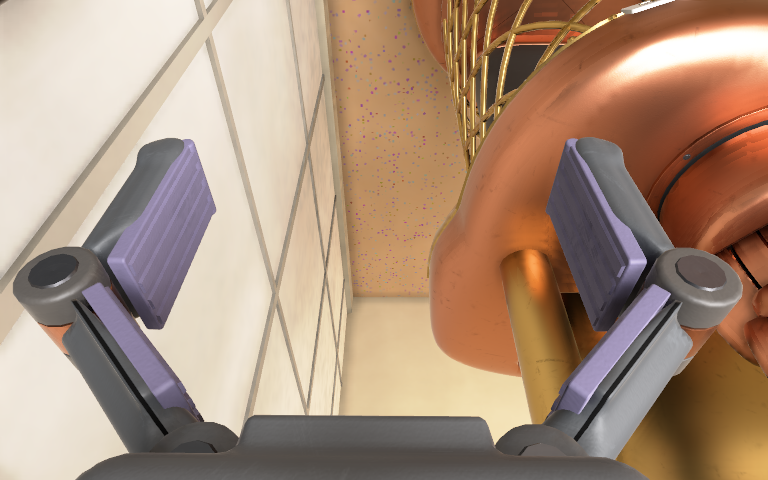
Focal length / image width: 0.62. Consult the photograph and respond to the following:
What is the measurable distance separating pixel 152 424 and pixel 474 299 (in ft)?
1.623

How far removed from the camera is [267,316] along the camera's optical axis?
2.298ft

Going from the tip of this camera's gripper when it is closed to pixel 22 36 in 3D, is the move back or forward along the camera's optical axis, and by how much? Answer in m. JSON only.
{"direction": "forward", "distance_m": 0.101}

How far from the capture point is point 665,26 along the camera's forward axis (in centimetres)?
35.7

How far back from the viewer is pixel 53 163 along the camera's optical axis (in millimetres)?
258

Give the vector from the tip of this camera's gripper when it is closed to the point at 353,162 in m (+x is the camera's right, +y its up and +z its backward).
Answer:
(-0.095, 0.227, -1.403)

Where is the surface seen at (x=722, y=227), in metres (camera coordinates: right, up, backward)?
(0.256, 0.009, -0.368)

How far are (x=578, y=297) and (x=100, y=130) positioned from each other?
0.503 meters

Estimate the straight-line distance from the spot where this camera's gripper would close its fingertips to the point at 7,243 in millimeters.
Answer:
198

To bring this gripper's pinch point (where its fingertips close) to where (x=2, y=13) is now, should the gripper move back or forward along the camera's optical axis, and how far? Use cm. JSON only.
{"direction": "forward", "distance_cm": 8.9}

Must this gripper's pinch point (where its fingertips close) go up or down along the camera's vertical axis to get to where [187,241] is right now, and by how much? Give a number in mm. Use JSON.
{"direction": "down", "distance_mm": 19}

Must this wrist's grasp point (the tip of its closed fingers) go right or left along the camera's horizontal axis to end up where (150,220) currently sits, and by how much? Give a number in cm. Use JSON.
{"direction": "left", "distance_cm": 5.0}

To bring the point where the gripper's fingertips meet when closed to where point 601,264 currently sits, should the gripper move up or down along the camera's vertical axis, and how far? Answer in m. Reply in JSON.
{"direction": "down", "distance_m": 0.024}

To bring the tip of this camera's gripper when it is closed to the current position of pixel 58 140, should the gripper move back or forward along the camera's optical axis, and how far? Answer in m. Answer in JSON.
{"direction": "forward", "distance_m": 0.126}

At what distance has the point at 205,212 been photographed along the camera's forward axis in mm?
135

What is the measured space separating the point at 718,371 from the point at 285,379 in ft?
2.013

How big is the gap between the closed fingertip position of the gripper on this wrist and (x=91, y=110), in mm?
240

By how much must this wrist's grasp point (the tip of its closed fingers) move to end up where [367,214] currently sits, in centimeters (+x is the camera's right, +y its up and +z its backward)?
(-5.6, 7.0, -155.6)

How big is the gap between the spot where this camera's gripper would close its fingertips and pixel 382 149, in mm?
1392

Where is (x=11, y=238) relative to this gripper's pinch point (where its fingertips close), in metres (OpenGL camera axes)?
(-0.175, -0.018, -0.094)
